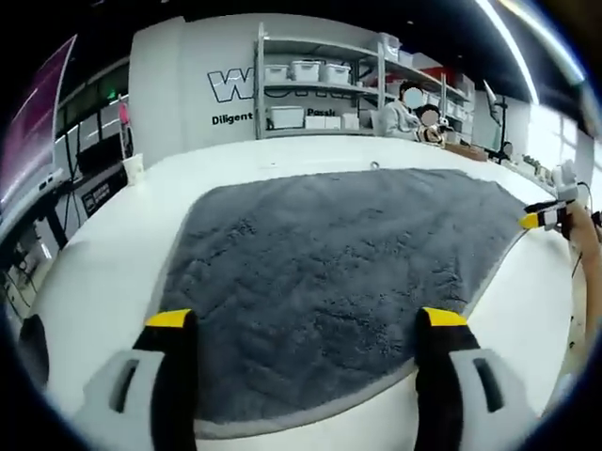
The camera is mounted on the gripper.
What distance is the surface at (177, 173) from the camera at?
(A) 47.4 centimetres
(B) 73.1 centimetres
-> (A) 47.4 centimetres
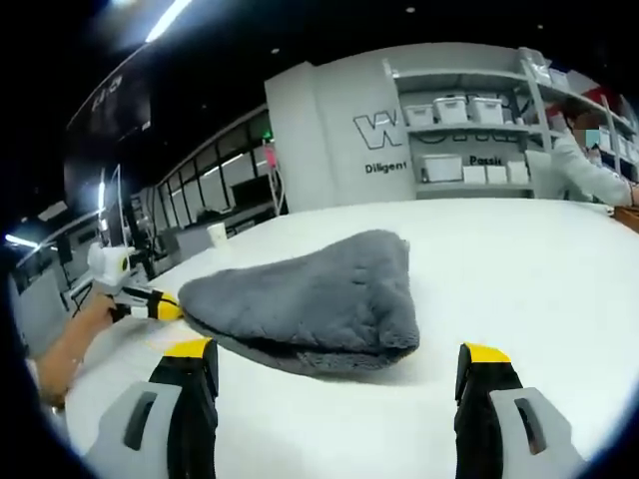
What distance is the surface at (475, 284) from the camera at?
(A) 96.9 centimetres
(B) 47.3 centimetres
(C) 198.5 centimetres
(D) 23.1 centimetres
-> (D) 23.1 centimetres
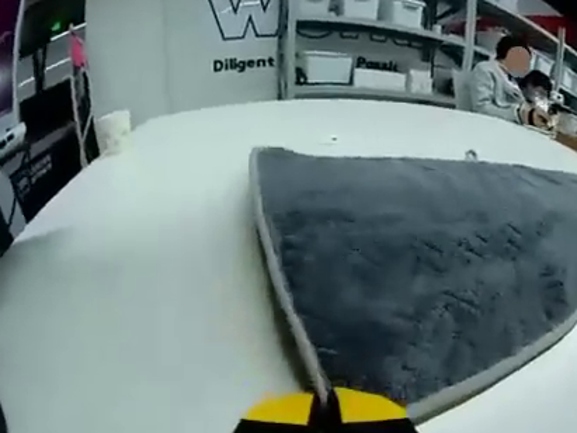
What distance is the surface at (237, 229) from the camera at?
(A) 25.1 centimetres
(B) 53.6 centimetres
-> (A) 25.1 centimetres
